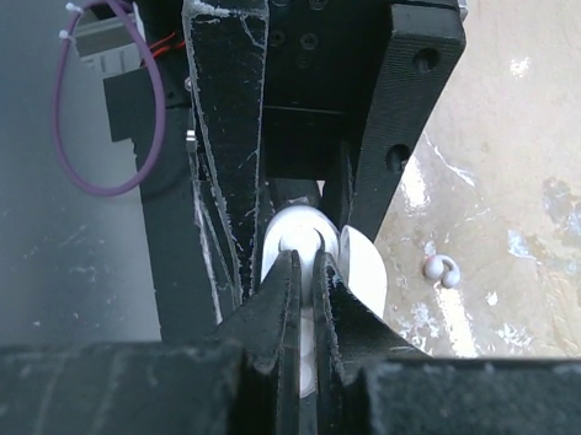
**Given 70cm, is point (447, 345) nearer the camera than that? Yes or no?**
yes

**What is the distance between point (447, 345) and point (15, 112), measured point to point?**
432mm

